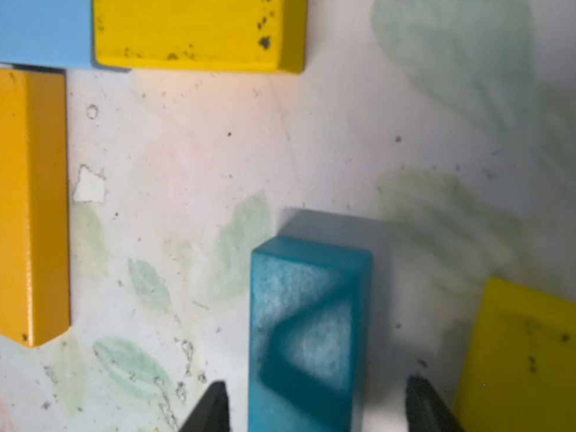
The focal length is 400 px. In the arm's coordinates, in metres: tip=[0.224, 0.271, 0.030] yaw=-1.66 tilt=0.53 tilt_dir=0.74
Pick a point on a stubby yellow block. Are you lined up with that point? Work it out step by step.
Stubby yellow block: at (198, 2)
Spot straight below the gripper: (312, 384)
Gap right in the image ≈ -0.030 m
Gap up in the image ≈ 0.088 m
Image right, in the arm's axes = (cos(yaw), sin(yaw)) = (cos(-1.66), sin(-1.66)) = (-0.089, -0.996)
Image up, in the arm's axes = (-sin(yaw), cos(yaw)) = (0.996, -0.089)
Move = gap right · image right + gap up · image up = -0.030 · (-0.089, -0.996) + 0.088 · (0.996, -0.089) = (0.090, 0.022) m
New position = tip + move = (0.224, 0.271) + (0.090, 0.022) = (0.314, 0.293) m
Distance to move = √(0.090² + 0.022²) = 0.093 m
Lined up (within 0.02 m)? 0.093 ≥ 0.02, so no
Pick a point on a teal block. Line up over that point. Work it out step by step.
Teal block: at (312, 281)
Spot straight below the gripper: (312, 384)
Gap right in the image ≈ 0.000 m
Gap up in the image ≈ 0.025 m
Image right, in the arm's axes = (cos(yaw), sin(yaw)) = (cos(-1.66), sin(-1.66)) = (-0.089, -0.996)
Image up, in the arm's axes = (-sin(yaw), cos(yaw)) = (0.996, -0.089)
Move = gap right · image right + gap up · image up = 0.000 · (-0.089, -0.996) + 0.025 · (0.996, -0.089) = (0.025, -0.002) m
New position = tip + move = (0.224, 0.271) + (0.025, -0.002) = (0.249, 0.269) m
Distance to move = √(0.025² + (-0.002)²) = 0.025 m
Lined up before the move (within 0.02 m)? 0.025 ≥ 0.02, so no
